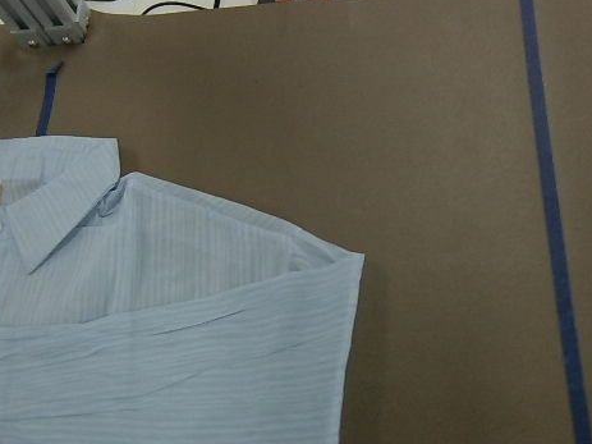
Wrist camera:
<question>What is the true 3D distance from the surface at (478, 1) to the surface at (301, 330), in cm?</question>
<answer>around 29.9 cm</answer>
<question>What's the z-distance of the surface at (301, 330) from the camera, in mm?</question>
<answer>around 399 mm</answer>
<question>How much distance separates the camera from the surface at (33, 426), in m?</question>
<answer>around 0.398 m</answer>
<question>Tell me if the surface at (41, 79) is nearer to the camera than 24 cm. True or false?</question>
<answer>false</answer>
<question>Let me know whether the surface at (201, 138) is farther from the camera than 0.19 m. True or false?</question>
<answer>true</answer>
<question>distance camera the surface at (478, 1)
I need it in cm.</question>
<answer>around 48.2 cm</answer>
